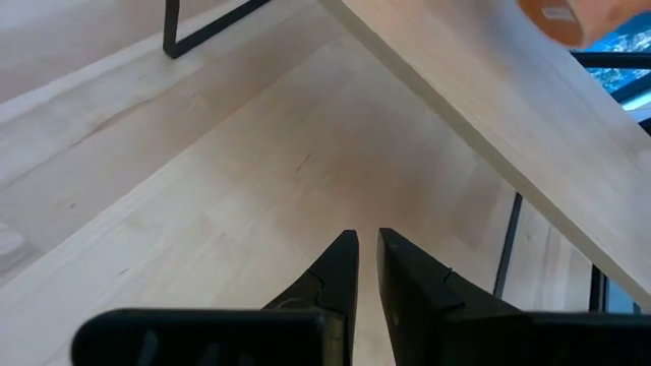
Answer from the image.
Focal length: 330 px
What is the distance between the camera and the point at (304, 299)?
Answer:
It's 6 cm away.
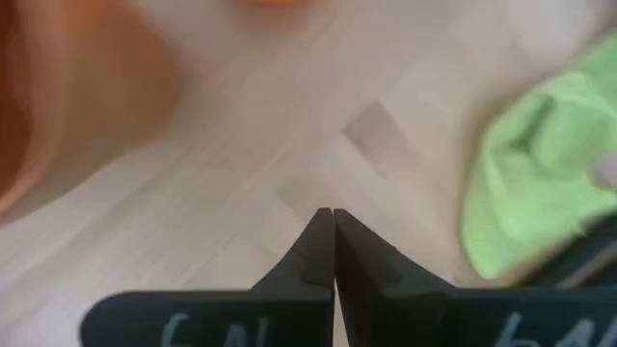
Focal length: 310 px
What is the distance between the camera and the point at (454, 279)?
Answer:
It's 36 cm away.
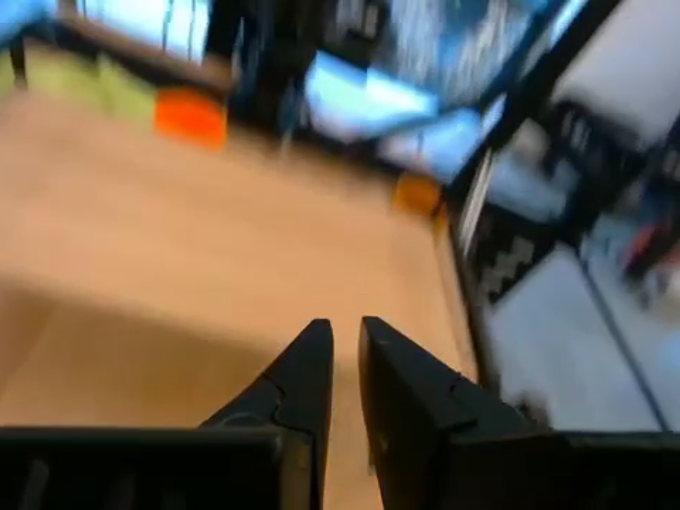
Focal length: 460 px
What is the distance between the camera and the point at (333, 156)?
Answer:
It's 79 cm away.
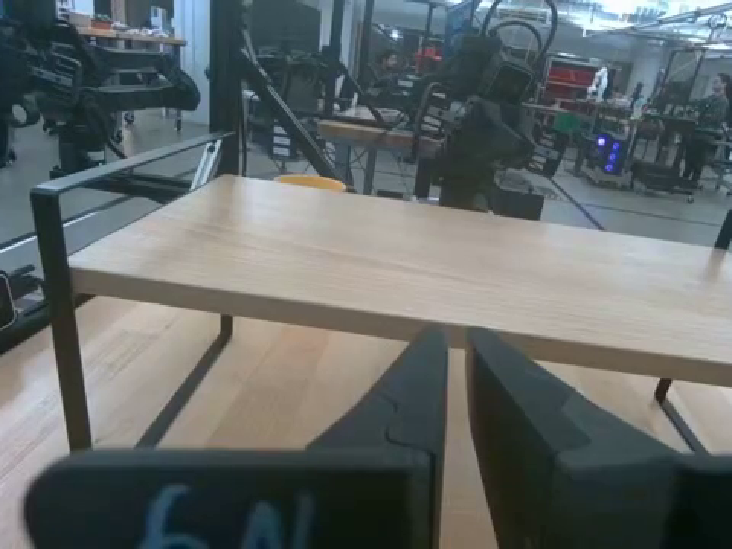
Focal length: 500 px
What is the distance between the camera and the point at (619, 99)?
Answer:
It's 379 cm away.
